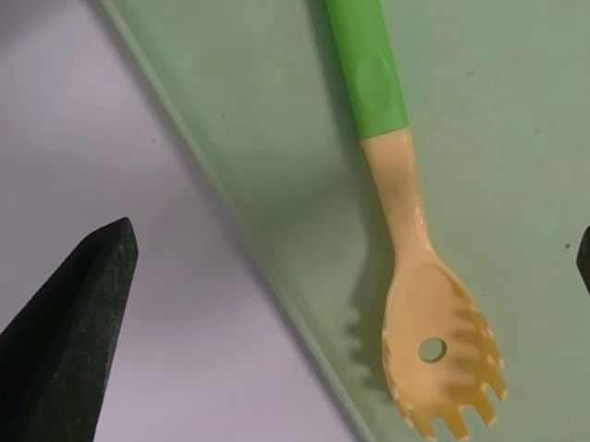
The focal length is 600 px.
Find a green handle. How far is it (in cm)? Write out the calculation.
Location: (382, 92)
Endpoints: (334, 34), (384, 21)
Size in pixels = √((384 − 334)² + (34 − 21)²) = 52 px
Real size ≈ 1.4 cm
Distance from the camera = focal length × real size ÷ size in pixels = 600 × 1.4 ÷ 52 = 16.2 cm
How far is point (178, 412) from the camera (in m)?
0.205
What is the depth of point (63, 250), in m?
0.187
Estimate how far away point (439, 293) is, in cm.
18.0
